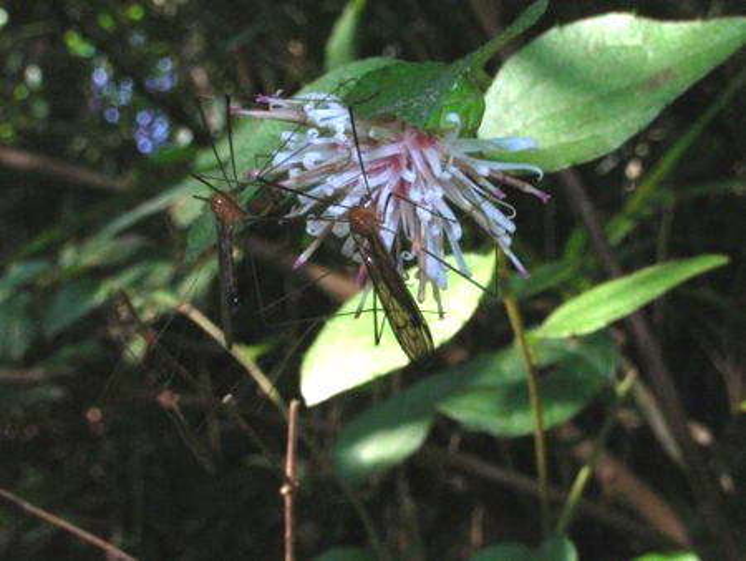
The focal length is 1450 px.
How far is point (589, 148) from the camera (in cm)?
19.7
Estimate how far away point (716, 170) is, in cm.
34.2
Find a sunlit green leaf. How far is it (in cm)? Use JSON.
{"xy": [622, 296], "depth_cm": 23.7}
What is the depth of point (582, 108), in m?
0.200
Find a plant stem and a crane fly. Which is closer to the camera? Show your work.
Plant stem: pixel (531, 389), depth ≈ 23.2 cm
Crane fly: pixel (226, 229), depth ≈ 19.8 cm
Comparison: 19.8 < 23.2
Closer: crane fly
